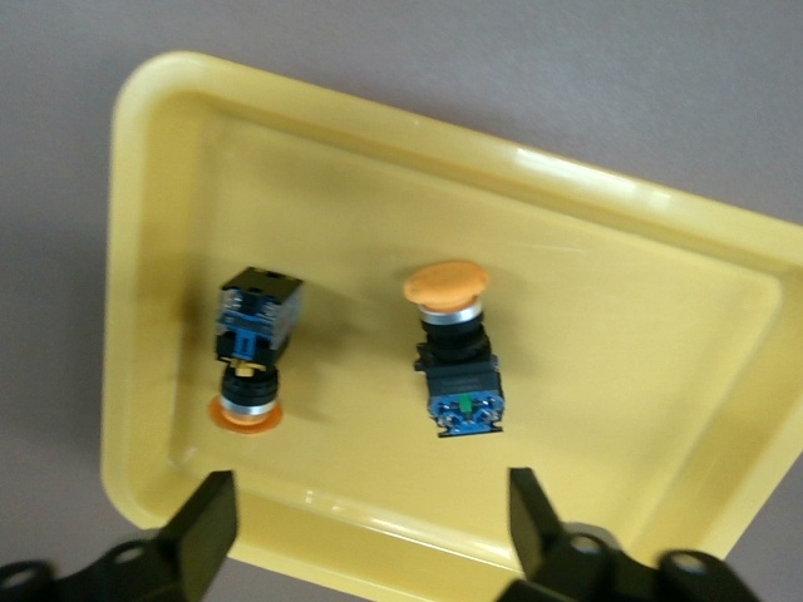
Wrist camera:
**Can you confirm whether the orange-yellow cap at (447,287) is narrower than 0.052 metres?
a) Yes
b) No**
a

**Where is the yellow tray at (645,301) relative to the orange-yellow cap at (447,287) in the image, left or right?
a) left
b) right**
b

